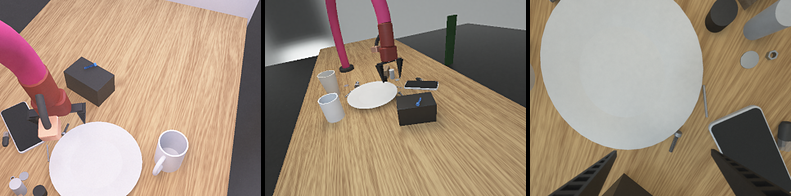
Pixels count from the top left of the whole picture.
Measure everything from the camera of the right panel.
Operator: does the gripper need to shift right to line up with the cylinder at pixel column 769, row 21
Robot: Yes.
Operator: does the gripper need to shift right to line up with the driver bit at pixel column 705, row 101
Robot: Yes.
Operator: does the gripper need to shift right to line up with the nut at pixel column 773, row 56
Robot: Yes.
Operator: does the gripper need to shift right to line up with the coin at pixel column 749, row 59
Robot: Yes.
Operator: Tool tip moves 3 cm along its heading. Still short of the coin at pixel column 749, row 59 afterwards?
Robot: Yes.
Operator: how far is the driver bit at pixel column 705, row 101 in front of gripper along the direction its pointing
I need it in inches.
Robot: Around 2.2 in.
